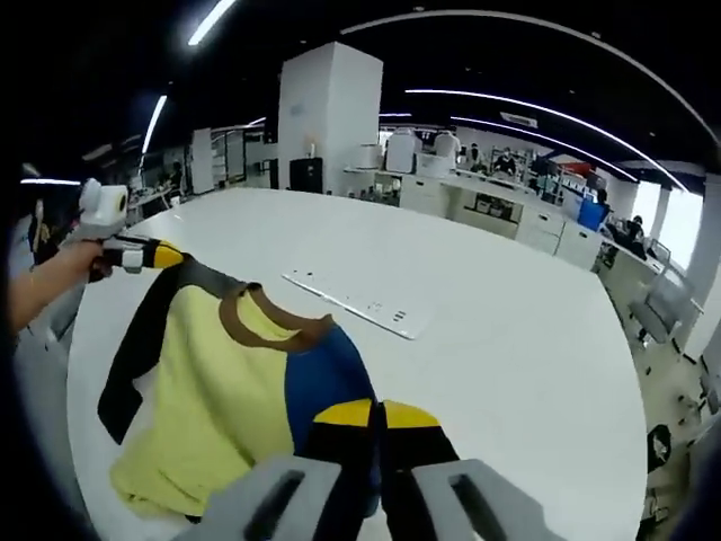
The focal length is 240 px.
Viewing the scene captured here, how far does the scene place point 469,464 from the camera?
0.054 m

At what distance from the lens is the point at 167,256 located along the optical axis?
22.0 cm

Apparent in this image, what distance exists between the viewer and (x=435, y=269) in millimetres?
492

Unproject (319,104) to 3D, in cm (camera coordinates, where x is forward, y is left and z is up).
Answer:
(209.8, 60.6, 215.7)

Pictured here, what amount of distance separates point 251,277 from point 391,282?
27.9 cm

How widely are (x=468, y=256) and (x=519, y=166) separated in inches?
231.27

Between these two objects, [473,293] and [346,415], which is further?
[473,293]

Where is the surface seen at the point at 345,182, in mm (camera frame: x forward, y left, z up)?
(2708, 323, 1328)

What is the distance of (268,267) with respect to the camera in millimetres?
472

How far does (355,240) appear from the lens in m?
0.605

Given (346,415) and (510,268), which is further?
(510,268)

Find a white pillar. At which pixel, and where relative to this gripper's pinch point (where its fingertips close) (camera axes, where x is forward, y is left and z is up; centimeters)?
(321, 118), offset (204.8, 58.4, 201.9)

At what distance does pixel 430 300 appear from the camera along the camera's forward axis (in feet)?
1.307

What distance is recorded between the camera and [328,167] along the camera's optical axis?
2.441m

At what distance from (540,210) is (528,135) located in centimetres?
519.6

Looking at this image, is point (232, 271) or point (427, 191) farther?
point (427, 191)

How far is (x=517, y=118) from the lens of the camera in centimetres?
393.2

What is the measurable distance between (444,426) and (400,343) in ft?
0.428
